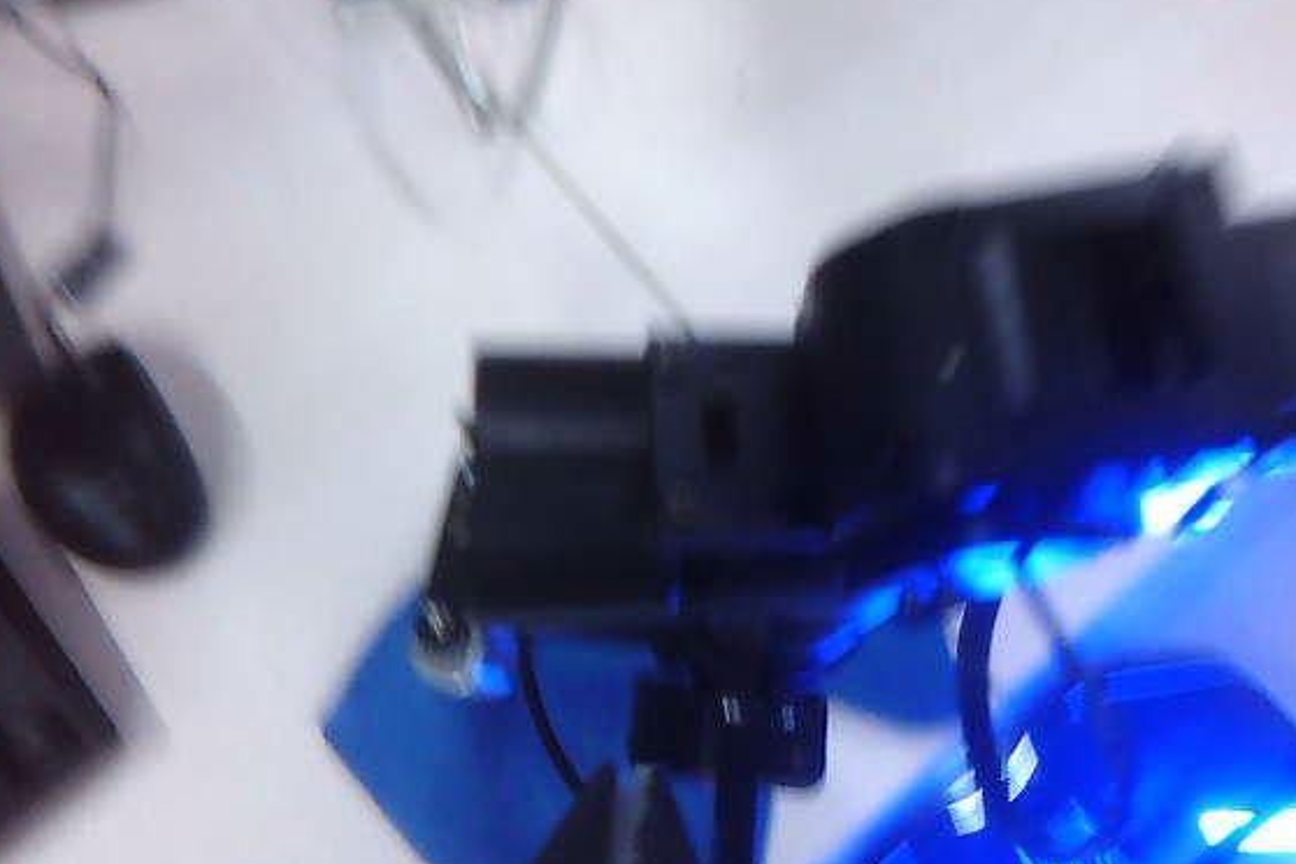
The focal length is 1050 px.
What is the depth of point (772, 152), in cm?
50.9
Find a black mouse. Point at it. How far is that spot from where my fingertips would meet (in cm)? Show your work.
Where the fingertips would meet: pixel (629, 780), depth ≈ 9.5 cm
Black mouse: pixel (105, 472), depth ≈ 42.1 cm
Forward = object depth - fingertip depth = 42.1 - 9.5 = 32.6 cm
Right of the fingertips ≈ -24.0 cm
Down from the fingertips ≈ 0.8 cm
Total distance = √(forward² + right² + down²) = √(32.6² + (-24.0)² + 0.8²) = 40.5 cm
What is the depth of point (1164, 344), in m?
0.158
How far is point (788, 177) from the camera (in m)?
0.504
